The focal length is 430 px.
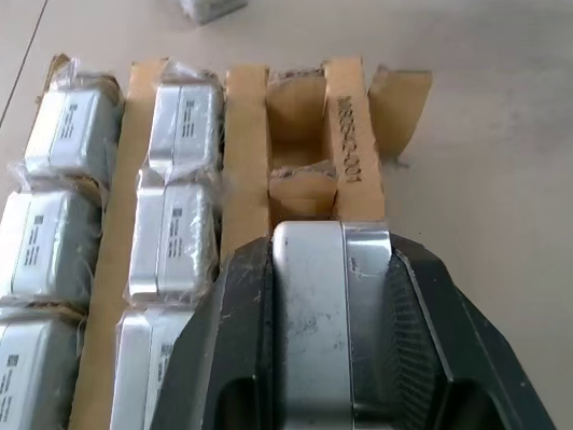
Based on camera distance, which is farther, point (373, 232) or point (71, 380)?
point (71, 380)

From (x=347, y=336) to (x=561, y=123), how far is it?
0.206 m

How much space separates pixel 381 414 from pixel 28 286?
0.357 feet

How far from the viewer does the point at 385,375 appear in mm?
72

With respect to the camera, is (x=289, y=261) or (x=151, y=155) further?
(x=151, y=155)

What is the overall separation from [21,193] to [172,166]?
5.3cm

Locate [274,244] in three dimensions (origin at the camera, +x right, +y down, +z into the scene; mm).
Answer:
(-2, 6, 85)

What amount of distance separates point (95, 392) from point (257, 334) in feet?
0.280

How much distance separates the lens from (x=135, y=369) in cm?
11.4

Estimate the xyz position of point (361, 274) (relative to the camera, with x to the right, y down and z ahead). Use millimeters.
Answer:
(14, 11, 80)

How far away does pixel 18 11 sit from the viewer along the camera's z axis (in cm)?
24.9

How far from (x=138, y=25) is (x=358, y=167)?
17.1 cm

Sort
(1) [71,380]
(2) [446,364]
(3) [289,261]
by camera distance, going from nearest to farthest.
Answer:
1. (2) [446,364]
2. (3) [289,261]
3. (1) [71,380]

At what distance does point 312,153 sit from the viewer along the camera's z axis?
20.0 cm

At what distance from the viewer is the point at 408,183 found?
0.652 ft

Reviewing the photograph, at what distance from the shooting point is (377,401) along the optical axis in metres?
0.071

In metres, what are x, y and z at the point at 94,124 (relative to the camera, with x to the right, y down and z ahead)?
(-0.074, -0.035, 0.162)

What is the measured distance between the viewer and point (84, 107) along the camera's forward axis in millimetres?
164

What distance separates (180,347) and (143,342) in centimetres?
6.1

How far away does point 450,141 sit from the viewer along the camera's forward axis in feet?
0.693

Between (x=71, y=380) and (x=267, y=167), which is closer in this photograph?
(x=71, y=380)

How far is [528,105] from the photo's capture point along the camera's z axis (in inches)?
8.84

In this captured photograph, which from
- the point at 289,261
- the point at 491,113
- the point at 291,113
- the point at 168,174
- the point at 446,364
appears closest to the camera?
the point at 446,364
